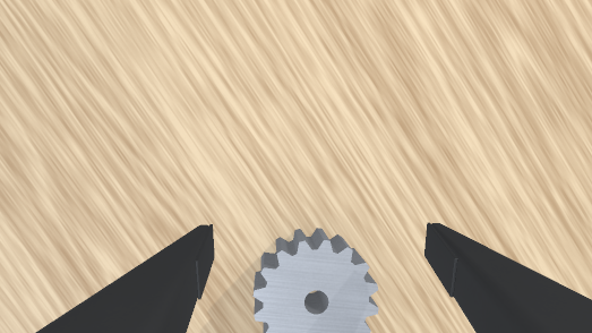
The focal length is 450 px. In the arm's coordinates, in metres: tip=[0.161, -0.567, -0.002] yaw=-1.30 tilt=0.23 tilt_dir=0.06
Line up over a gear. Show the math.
Gear: at (318, 312)
Going straight down, the gripper lands at: (307, 218)
Offset right in the picture: about 0.002 m
Offset up in the picture: about -0.031 m
Picture right, in the arm's axes = (cos(yaw), sin(yaw)) = (cos(-1.30), sin(-1.30)) = (0.267, -0.964)
Picture up, in the arm's axes = (-sin(yaw), cos(yaw)) = (0.964, 0.267)
Move = offset right * picture right + offset up * picture up = 0.002 * (0.267, -0.964) + (-0.031) * (0.964, 0.267) = (-0.029, -0.010) m
Target = tip + move = (0.161, -0.567) + (-0.029, -0.010) = (0.132, -0.577) m
Length of the move = sqrt((-0.029)^2 + (-0.010)^2) = 0.031 m
Lined up before moving (within 0.02 m)? 0.031 >= 0.02, so no
